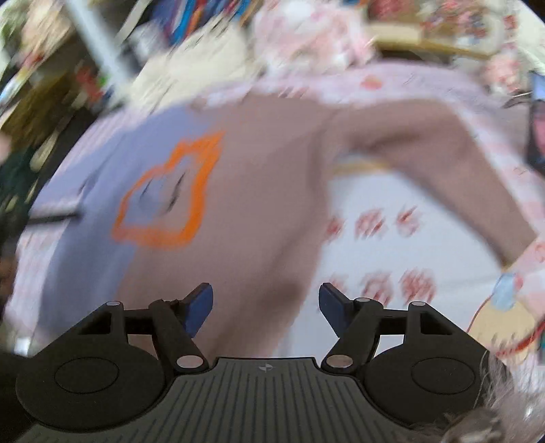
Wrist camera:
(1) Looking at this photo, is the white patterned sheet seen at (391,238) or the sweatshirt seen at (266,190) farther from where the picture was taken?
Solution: I'd go with the sweatshirt.
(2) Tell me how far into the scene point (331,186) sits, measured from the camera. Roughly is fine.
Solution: It's roughly 10 inches from the lens.
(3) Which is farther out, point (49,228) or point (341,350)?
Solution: That's point (49,228).
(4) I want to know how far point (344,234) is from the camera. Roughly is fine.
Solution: It's roughly 9 inches from the lens.
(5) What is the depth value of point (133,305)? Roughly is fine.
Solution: Its depth is about 9 inches.
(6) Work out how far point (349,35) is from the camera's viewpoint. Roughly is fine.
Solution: The camera is 13 inches from point (349,35).
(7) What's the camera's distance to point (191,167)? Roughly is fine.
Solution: It's roughly 12 inches from the lens.
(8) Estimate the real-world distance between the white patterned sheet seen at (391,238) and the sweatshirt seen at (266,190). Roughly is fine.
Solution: Around 5 inches.
